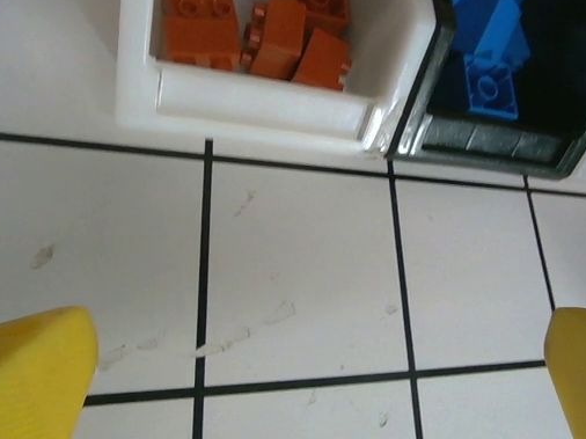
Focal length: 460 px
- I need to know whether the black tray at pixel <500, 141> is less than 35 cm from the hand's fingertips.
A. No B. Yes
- B.
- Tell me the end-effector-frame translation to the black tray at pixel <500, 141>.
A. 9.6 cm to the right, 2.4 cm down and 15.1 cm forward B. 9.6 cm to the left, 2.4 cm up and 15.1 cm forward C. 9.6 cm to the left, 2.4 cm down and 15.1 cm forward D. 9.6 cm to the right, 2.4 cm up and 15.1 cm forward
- A.
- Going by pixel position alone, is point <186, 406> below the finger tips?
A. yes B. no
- A.
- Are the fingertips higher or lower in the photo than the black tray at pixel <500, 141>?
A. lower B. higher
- A.
